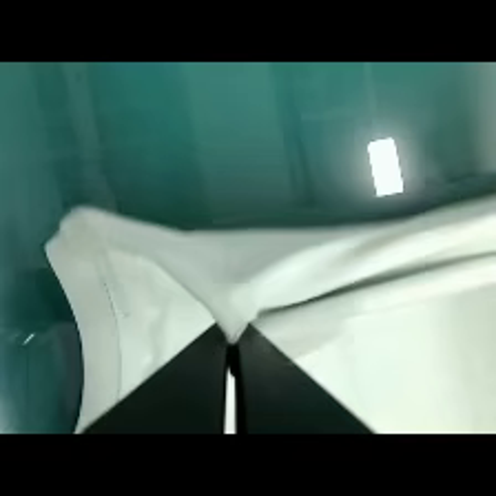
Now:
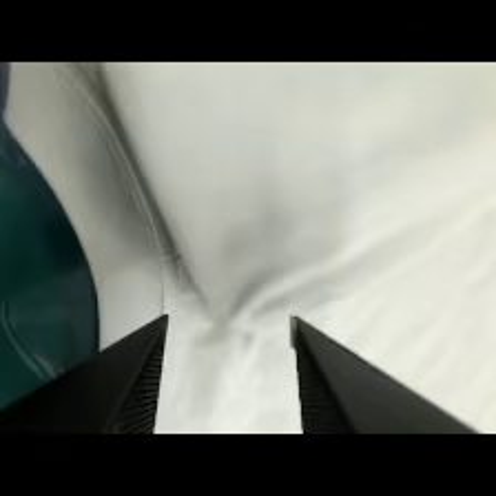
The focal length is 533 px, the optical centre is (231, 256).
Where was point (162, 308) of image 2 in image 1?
[122, 348]
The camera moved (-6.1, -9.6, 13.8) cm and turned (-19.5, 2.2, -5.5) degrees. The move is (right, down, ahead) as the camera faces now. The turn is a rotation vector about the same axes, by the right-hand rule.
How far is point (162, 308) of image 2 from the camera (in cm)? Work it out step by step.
Same point in image 1: (122, 348)
Lens distortion: small
With the camera's turn undone = (122, 348) rotated by (19.5, -2.2, 5.5) degrees = (100, 153)
Shift in y = 153 - 308 = -155 px
Pixels from centre = 153 - 256 = -103 px
Depth = (focal length * move down - pixels from centre * move ahead) / shift = (533 * (-9.6) - (-103) * 13.8) / (-155) = (-5116.8 - (-1421.4)) / (-155) = -3695.4 / (-155) = 23.8 cm
